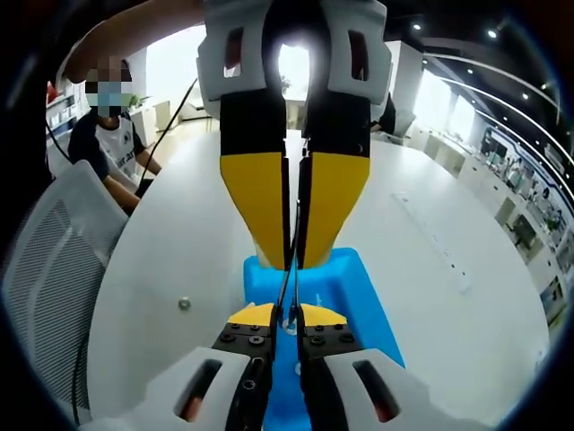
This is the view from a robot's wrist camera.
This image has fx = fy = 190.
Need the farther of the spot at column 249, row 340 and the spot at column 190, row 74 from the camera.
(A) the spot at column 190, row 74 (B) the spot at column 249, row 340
(A)
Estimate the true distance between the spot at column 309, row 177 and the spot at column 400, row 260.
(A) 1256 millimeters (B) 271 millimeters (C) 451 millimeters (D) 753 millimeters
(B)
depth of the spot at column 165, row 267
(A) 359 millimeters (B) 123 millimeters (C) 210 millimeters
(C)
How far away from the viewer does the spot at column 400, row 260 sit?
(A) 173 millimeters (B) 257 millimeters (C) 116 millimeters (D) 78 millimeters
(B)
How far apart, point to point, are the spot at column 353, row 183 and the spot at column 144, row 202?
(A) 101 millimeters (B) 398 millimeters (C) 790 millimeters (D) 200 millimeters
(B)
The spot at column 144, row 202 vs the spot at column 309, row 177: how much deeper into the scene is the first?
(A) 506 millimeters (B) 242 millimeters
(B)
